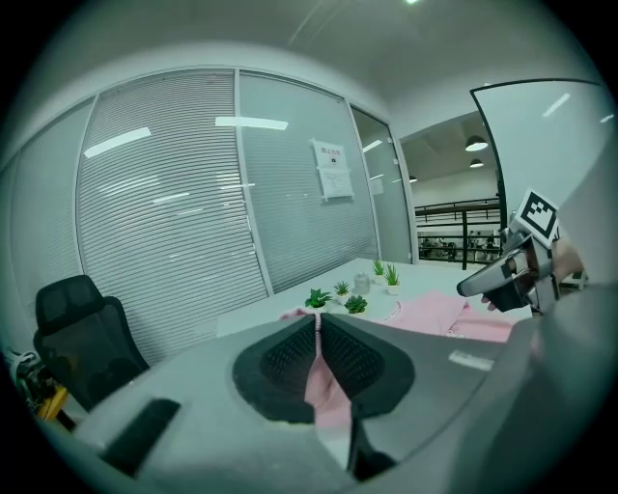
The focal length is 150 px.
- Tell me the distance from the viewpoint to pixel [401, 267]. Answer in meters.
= 0.754
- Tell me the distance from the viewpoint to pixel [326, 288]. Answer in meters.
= 0.732
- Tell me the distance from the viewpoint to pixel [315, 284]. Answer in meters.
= 0.814
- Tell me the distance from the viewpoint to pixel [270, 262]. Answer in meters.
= 0.850
